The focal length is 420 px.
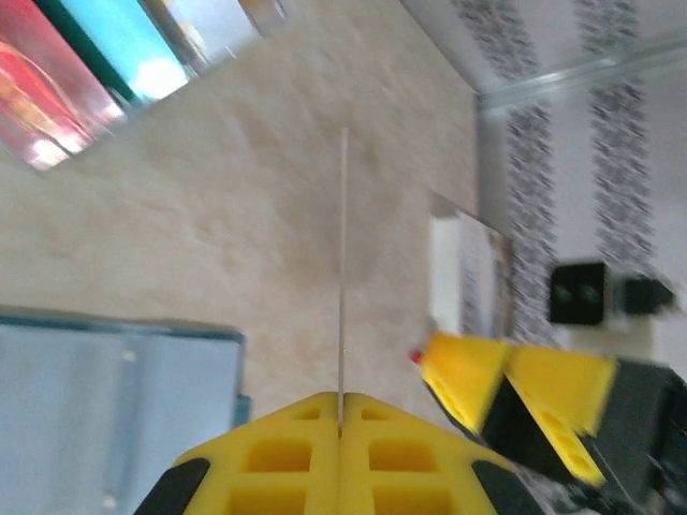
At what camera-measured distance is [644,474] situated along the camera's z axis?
17.0 cm

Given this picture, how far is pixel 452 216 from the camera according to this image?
2.037 ft

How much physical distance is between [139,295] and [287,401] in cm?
14.7

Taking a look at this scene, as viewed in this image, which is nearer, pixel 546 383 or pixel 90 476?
pixel 546 383

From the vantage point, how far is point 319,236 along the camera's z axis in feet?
1.205

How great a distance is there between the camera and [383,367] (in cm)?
44.4

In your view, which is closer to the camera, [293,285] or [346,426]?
[346,426]

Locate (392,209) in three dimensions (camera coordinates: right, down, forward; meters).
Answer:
(0.063, -0.058, 0.476)

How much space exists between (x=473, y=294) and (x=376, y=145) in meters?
0.244

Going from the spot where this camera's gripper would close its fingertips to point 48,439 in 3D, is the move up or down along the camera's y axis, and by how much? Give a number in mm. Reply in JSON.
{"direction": "down", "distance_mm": 46}

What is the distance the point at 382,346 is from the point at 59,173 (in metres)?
0.329

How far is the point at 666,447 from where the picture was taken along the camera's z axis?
184mm

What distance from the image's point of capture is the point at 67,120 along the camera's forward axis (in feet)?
0.607

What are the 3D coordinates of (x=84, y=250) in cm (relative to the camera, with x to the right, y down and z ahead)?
(-12.8, -0.5, 21.3)

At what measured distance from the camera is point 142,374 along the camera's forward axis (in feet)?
0.729

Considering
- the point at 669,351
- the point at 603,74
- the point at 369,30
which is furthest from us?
the point at 603,74

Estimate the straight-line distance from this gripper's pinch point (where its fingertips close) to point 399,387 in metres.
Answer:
0.397

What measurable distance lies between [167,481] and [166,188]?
0.727 feet

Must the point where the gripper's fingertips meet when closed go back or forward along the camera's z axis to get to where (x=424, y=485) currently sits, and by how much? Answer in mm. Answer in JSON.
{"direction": "back", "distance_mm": 36}

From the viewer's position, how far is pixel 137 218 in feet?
0.775

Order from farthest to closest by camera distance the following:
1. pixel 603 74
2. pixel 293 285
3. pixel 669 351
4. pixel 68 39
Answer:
pixel 603 74 > pixel 669 351 > pixel 293 285 > pixel 68 39

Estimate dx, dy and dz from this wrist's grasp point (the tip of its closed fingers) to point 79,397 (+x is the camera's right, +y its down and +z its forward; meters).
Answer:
(-0.123, 0.031, 0.105)

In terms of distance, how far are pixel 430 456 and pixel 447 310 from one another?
0.476 metres

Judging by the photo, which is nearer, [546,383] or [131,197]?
[546,383]

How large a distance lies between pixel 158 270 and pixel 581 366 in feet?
0.721

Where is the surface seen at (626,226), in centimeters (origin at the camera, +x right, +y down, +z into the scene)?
(45.0, -5.3, 64.9)

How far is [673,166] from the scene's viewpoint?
2.035 ft
